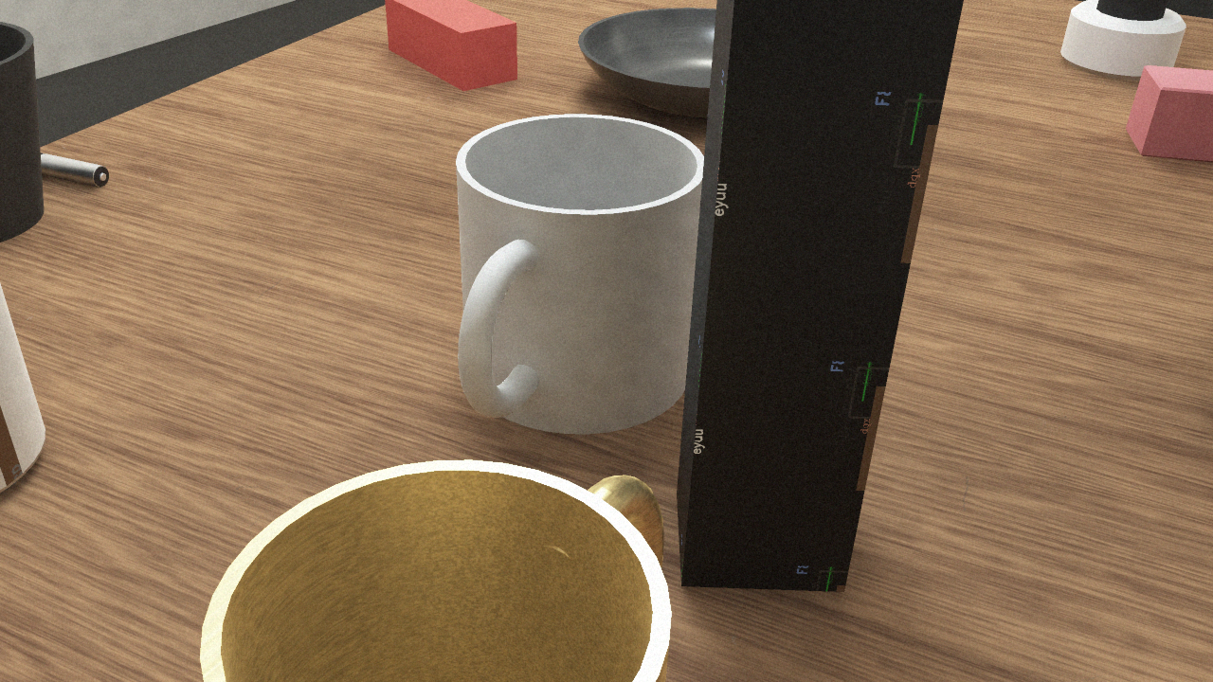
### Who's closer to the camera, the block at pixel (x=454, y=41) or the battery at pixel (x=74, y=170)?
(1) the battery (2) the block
1

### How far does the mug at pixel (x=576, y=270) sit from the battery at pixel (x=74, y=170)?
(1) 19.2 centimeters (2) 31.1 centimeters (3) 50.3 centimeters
2

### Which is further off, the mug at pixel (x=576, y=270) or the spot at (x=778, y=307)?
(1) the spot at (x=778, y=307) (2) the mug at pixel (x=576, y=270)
2

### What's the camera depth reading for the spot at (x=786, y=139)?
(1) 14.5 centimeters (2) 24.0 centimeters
2

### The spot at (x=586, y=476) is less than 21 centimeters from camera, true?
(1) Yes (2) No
2

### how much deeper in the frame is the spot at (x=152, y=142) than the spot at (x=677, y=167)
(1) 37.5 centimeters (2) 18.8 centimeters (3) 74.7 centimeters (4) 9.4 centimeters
2

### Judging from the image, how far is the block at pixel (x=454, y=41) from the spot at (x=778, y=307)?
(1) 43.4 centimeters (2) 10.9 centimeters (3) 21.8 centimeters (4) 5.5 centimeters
1

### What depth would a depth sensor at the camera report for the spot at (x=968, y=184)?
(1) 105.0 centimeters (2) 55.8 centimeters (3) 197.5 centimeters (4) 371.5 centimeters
2

